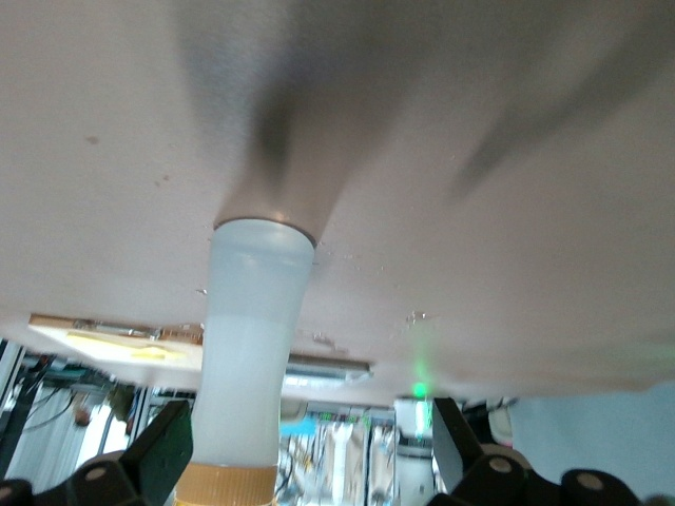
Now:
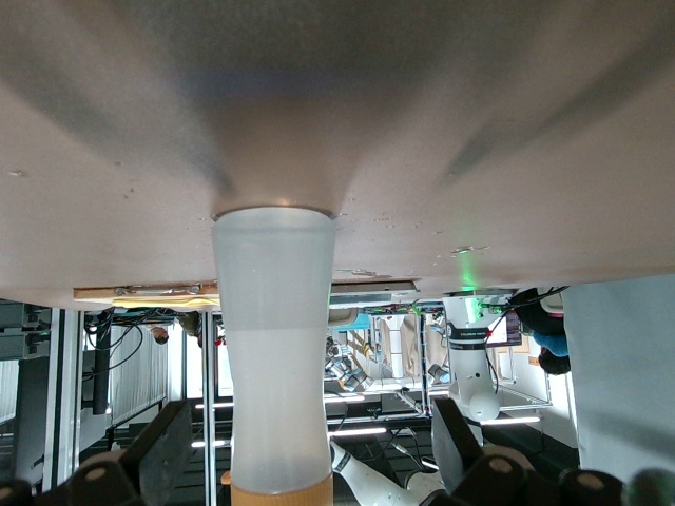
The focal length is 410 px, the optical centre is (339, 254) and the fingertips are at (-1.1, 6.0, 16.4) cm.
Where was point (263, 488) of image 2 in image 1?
[214, 461]
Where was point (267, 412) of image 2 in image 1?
[231, 392]
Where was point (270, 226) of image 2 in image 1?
[263, 240]
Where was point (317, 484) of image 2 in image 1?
[264, 468]
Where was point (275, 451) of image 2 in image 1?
[233, 430]
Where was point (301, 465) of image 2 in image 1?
[254, 446]
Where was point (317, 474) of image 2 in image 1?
[266, 460]
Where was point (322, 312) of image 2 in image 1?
[289, 324]
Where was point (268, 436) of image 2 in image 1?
[228, 416]
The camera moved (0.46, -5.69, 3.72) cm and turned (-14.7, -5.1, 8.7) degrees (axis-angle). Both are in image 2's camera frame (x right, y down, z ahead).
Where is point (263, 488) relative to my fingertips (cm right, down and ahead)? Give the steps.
Same point in image 1: (214, 461)
Lens distortion: small
Without the rotation = (214, 461) rotated by (14.7, 5.1, -8.7) degrees = (284, 351)
Disparity in y = 351 − 488 = -137 px
Pixels from centre = 351 − 254 = 97 px
Depth = (focal length × move down − pixels from centre × move ahead) / disparity = (410 × (-5.69) − 97 × 3.72) / (-137) = (-2332.9 − 360.84) / (-137) = -2693.74 / (-137) = 19.7 cm
Right of the camera = (x − centre x) × depth / focal length = (263 − 339) × 19.7 / 410 = -3.7 cm
Down from the camera = (y − centre y) × depth / focal length = (488 − 254) × 19.7 / 410 = 11.2 cm
Offset = (right, down, depth) − fingertips = (-3.7, 11.2, 19.7) − (-1.1, 6.0, 16.4) = (-2.6, 5.2, 3.3) cm
Between the fingers? no
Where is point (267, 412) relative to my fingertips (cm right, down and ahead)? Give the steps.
Same point in image 1: (231, 392)
Lens distortion: small
Without the rotation = (231, 392) rotated by (14.7, 5.1, -8.7) degrees = (287, 292)
Disparity in y = 292 − 412 = -120 px
Pixels from centre = 292 − 254 = 38 px
Depth = (focal length × move down − pixels from centre × move ahead) / disparity = (410 × (-5.69) − 38 × 3.72) / (-120) = (-2332.9 − 141.36) / (-120) = -2474.26 / (-120) = 20.6 cm
Right of the camera = (x − centre x) × depth / focal length = (267 − 339) × 20.6 / 410 = -3.6 cm
Down from the camera = (y − centre y) × depth / focal length = (412 − 254) × 20.6 / 410 = 7.9 cm
Offset = (right, down, depth) − fingertips = (-3.6, 7.9, 20.6) − (-1.1, 6.0, 16.4) = (-2.5, 1.9, 4.2) cm
Between the fingers? no
